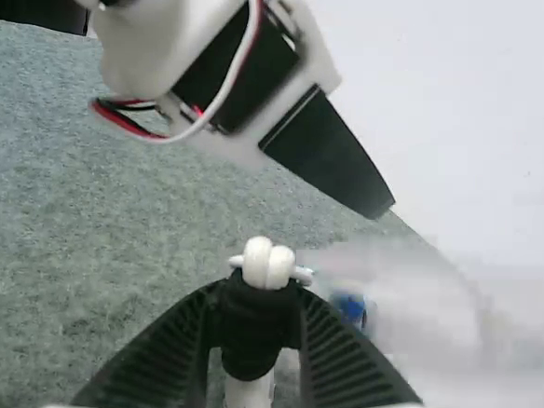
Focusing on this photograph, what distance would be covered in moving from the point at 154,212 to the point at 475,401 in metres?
0.287

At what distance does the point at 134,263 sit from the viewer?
0.290m

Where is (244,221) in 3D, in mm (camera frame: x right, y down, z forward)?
(-25, 16, 382)

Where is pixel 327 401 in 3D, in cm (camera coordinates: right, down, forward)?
(1.1, 3.9, 8.2)

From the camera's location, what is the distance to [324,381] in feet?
0.288

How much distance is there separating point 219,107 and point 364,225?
1.222 ft

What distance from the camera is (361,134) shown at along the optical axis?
1.785 ft

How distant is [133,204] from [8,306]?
125 mm

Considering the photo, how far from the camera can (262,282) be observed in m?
0.117

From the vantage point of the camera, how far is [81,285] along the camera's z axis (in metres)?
0.259

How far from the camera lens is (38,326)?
228mm

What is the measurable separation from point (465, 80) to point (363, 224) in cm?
19.2

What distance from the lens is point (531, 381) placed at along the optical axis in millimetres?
357

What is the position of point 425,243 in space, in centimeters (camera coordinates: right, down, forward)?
(17.7, 4.6, 48.1)

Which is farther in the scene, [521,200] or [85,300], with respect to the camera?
[521,200]

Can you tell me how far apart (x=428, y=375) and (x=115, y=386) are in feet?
0.964

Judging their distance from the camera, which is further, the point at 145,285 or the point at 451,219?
the point at 451,219

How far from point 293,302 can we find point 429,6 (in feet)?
1.563

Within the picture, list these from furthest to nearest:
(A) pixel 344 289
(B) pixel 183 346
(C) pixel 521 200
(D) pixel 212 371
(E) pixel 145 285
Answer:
(C) pixel 521 200
(A) pixel 344 289
(E) pixel 145 285
(D) pixel 212 371
(B) pixel 183 346

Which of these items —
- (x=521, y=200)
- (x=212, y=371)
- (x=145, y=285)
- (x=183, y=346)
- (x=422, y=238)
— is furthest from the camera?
(x=422, y=238)

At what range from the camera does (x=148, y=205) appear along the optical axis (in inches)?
13.55

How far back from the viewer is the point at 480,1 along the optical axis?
1.454 ft

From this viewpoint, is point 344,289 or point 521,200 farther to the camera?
point 521,200
